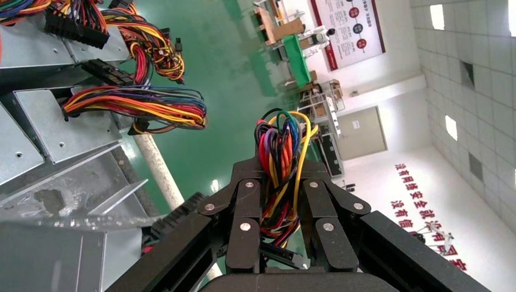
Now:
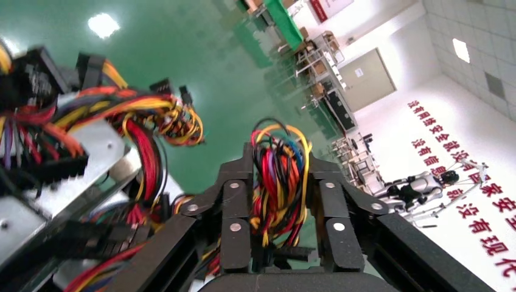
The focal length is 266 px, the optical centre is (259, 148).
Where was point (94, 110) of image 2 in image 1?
[117, 19]
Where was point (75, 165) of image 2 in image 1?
[100, 39]
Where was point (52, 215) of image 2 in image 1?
[78, 61]
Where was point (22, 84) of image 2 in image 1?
out of view
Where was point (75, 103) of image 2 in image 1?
[108, 11]
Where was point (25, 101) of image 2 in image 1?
out of view
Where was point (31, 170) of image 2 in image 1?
[79, 25]
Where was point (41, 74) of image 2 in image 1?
out of view
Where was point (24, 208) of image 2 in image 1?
[65, 49]
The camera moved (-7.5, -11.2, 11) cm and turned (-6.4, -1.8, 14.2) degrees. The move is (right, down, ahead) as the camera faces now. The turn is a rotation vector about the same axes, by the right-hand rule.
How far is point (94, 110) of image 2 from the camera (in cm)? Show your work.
Match in image 1: (117, 19)
Lens distortion: small
With the camera's turn undone = (117, 19) rotated by (6.4, 1.8, -14.2) degrees = (88, 24)
Parallax in y = 24 - 110 = -86 px
Pixels from centre = 24 - 148 = -124 px
Depth = (focal length * move down - pixels from centre * move ahead) / parallax = (266 * (-11.2) - (-124) * 11) / (-86) = (-2979.2 - (-1364)) / (-86) = -1615.2 / (-86) = 18.8 cm
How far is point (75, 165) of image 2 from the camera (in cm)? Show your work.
Match in image 1: (100, 39)
Lens distortion: small
With the camera's turn undone = (100, 39) rotated by (6.4, 1.8, -14.2) degrees = (78, 49)
Parallax in y = 49 - 165 = -116 px
Pixels from centre = 49 - 148 = -99 px
Depth = (focal length * move down - pixels from centre * move ahead) / parallax = (266 * (-11.2) - (-99) * 11) / (-116) = (-2979.2 - (-1089)) / (-116) = -1890.2 / (-116) = 16.3 cm
